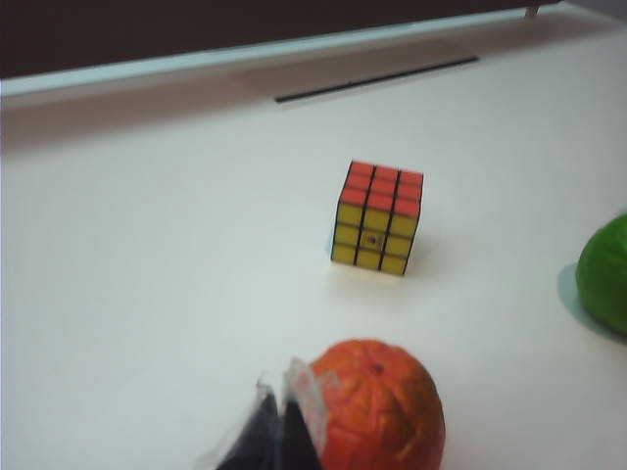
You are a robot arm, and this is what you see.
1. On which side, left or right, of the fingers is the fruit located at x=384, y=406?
Right
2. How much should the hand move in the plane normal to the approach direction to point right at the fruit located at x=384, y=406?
Right by 1.4 inches; down by 2.8 inches
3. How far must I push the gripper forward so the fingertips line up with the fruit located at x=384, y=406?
2.4 inches
